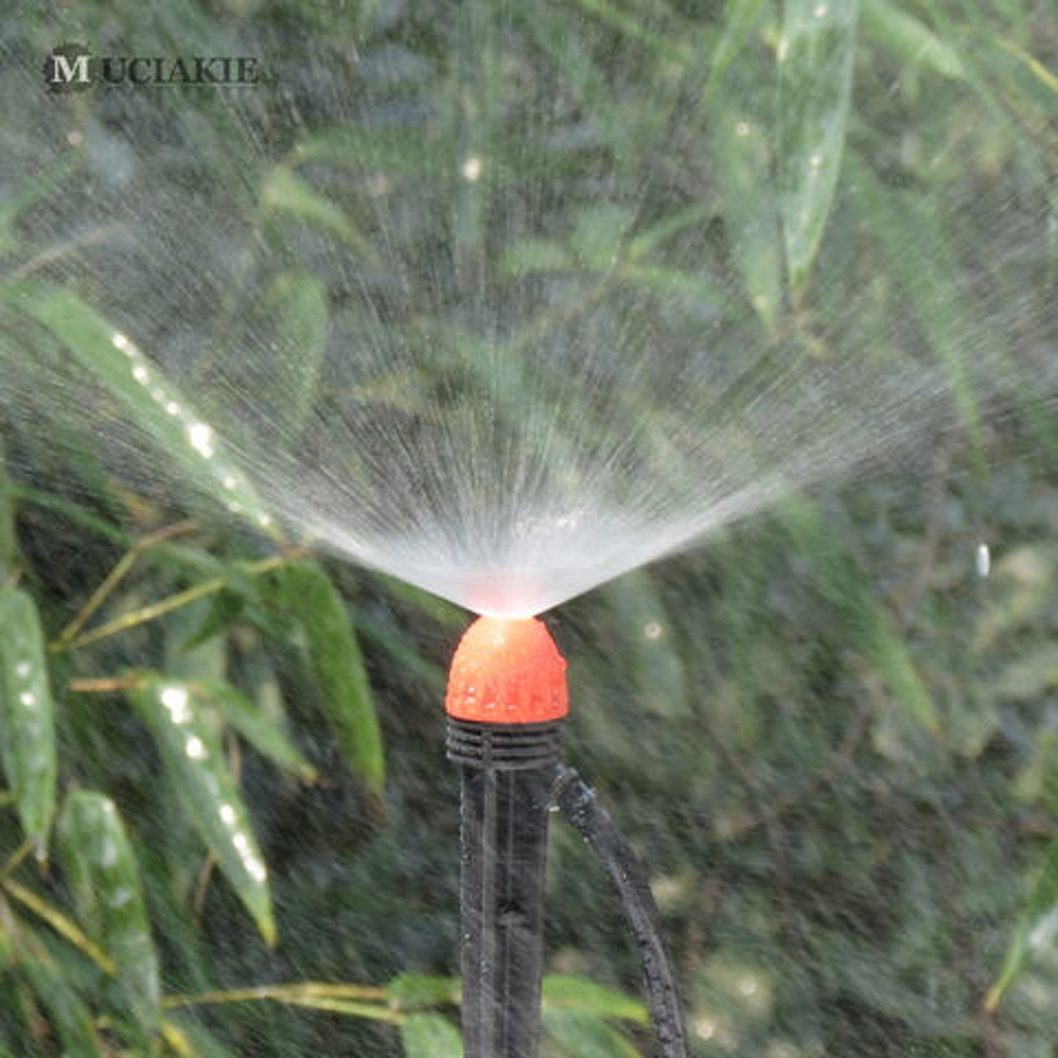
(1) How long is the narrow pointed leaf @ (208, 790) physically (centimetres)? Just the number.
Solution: 6.3
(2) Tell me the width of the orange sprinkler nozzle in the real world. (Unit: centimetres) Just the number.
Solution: 2.0
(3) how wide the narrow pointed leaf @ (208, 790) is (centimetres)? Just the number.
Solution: 1.1
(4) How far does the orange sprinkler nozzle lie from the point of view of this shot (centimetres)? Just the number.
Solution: 33.9
